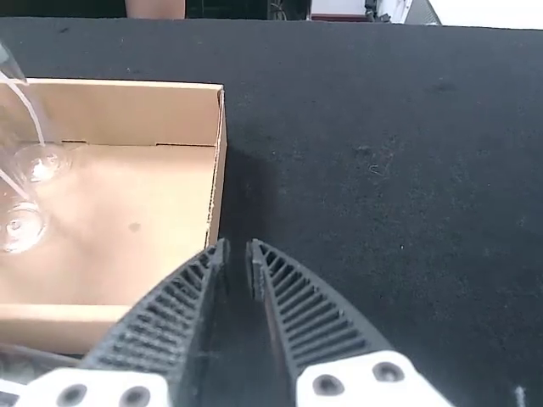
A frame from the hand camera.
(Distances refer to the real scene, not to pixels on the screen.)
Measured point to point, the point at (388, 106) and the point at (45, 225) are ten inches apart.
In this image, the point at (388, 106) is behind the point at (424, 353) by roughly four inches.
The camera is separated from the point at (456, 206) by ten inches.
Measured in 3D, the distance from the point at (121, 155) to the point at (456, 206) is nine inches.
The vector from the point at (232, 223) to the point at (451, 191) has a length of six inches.
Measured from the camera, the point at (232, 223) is nine inches away.
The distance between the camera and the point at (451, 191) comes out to ten inches.
